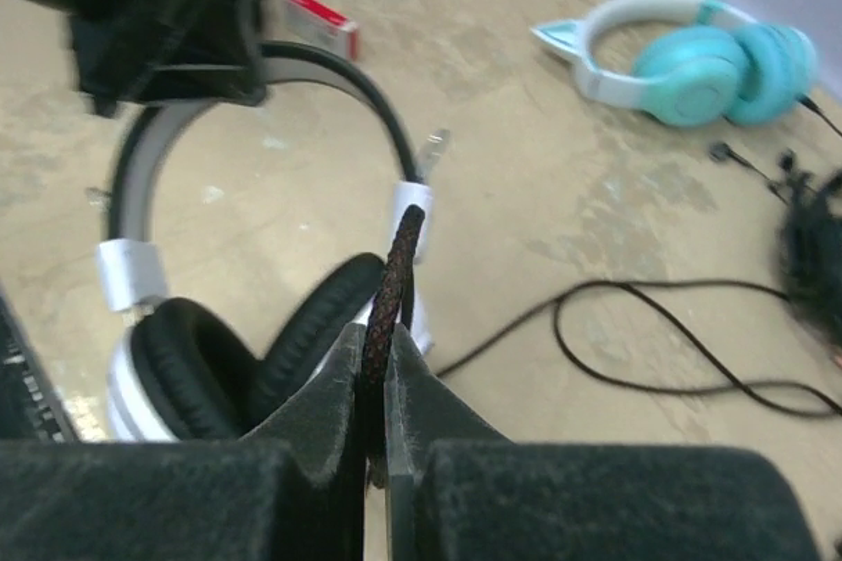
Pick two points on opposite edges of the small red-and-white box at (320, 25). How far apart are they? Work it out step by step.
Physical size ≈ 8.0 cm
Edges: (283, 4), (358, 46)
Size in the image = √((358 - 283)² + (46 - 4)²) = 86 px
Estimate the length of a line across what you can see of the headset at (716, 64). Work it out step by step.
Physical size ≈ 19.4 cm
Edges: (580, 19), (803, 94)
Size in the image = √((803 - 580)² + (94 - 19)²) = 235 px
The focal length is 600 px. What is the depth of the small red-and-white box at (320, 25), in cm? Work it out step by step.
Distance = focal length × physical size / size in the image = 600 × 8.0 / 86 = 55.8 cm
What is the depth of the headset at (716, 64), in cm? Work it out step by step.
Distance = focal length × physical size / size in the image = 600 × 19.4 / 235 = 49.5 cm
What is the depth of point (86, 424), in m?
0.436
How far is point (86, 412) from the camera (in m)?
0.439
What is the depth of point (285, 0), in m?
0.544
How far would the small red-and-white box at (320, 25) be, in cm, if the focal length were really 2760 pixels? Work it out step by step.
Distance = focal length × physical size / size in the image = 2760 × 8.0 / 86 = 256.7 cm
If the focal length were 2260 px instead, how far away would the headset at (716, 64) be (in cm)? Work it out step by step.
Distance = focal length × physical size / size in the image = 2260 × 19.4 / 235 = 186.6 cm
